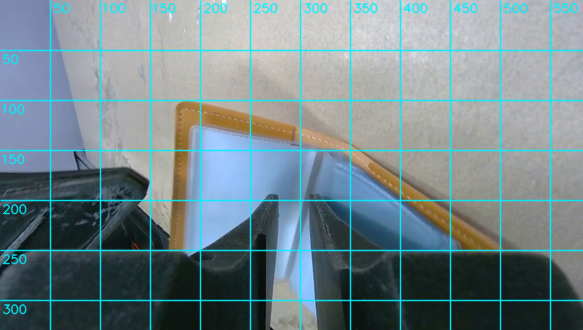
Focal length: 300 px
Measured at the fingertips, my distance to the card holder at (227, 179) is 36 millimetres.
